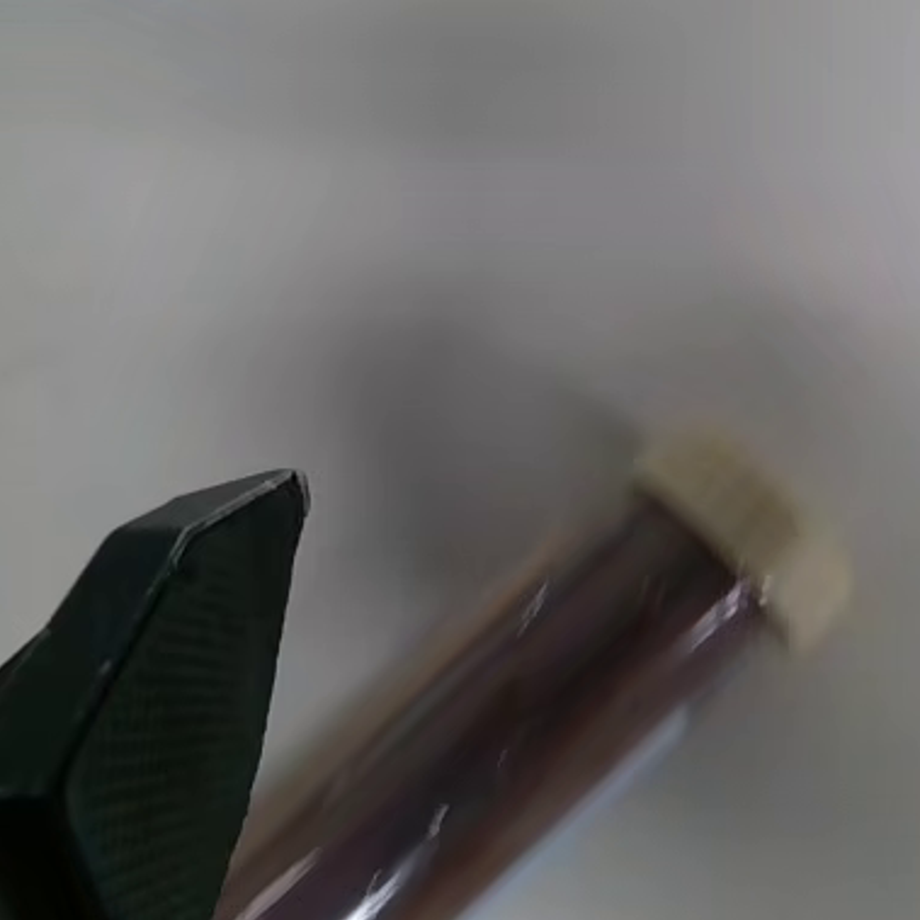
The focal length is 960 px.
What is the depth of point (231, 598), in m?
0.080
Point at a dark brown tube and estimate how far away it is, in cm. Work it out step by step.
Position in the image: (515, 717)
Opposite edges: (384, 696), (528, 851)
Size in the image = sqrt((528 - 384)**2 + (851 - 696)**2) = 212 px
True size ~ 2.8 cm
Distance = focal length * true size / size in the image = 960 * 2.8 / 212 = 12.7 cm
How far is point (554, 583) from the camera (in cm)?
12.9
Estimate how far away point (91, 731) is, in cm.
5.8
